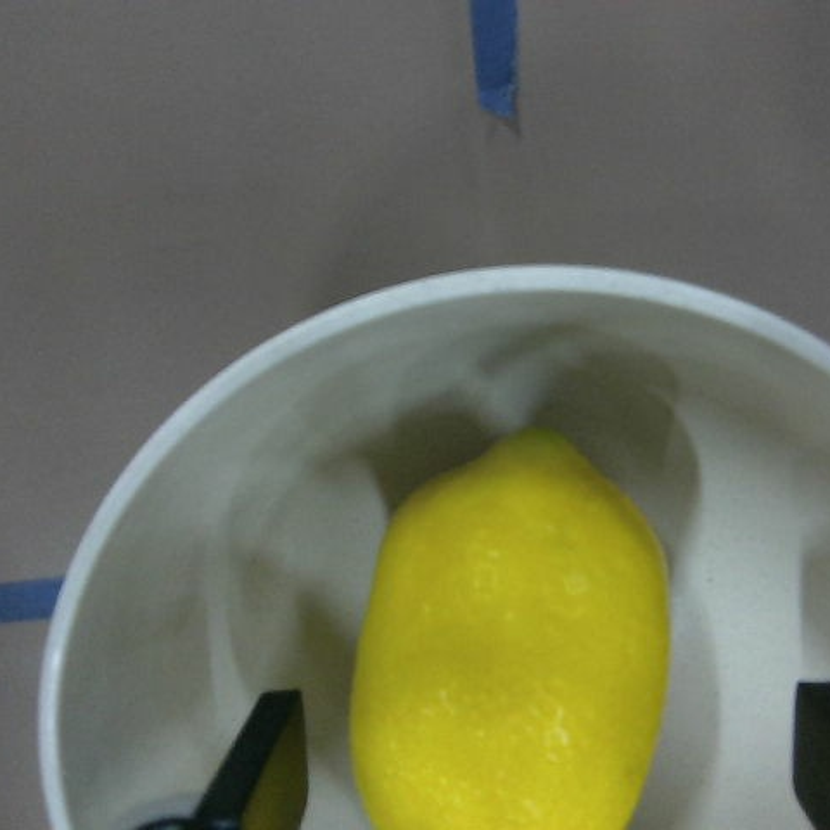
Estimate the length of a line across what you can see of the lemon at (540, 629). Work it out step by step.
Real size ≈ 5.5 cm
Opposite edges: (362, 629), (668, 629)
Apparent size = 668 − 362 = 306 px
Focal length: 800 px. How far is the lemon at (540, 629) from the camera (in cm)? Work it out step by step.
Depth = focal length × real size / apparent size = 800 × 5.5 / 306 = 14.4 cm
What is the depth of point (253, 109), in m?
0.17
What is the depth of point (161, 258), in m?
0.18
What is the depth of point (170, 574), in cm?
14.1
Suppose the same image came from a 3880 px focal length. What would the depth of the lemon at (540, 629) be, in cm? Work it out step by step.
Depth = focal length × real size / apparent size = 3880 × 5.5 / 306 = 69.7 cm
